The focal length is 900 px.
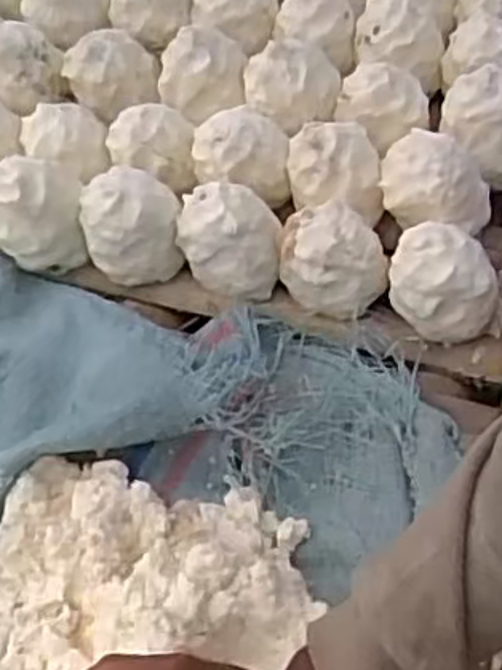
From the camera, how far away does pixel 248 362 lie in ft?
2.407

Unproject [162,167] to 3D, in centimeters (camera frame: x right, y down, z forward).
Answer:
(-8.0, -15.3, 81.6)

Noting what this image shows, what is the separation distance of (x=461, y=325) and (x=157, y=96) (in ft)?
1.209

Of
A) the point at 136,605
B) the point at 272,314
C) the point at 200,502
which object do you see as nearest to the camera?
the point at 136,605

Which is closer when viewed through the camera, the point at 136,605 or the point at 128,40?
the point at 136,605

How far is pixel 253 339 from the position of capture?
0.758 meters

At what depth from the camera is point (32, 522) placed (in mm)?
708

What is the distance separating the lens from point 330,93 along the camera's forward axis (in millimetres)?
814

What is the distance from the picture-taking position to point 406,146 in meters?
0.761

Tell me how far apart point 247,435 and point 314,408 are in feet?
0.194

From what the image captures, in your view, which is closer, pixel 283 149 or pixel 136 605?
pixel 136 605

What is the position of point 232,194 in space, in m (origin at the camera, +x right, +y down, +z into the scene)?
(-0.015, -0.119, 0.754)

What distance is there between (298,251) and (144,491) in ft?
0.740

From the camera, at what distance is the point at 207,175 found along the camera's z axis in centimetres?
79.3

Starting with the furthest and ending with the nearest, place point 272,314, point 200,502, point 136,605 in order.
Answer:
point 272,314 > point 200,502 > point 136,605

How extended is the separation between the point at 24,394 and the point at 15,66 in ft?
1.024

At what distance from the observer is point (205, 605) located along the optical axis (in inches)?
24.82

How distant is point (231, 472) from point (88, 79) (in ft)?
1.287

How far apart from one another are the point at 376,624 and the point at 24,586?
0.371m

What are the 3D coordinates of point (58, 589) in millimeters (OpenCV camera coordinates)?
(-139, 184, 689)

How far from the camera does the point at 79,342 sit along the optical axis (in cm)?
78.4

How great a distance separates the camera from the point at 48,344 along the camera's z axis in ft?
2.563

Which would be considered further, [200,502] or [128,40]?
[128,40]
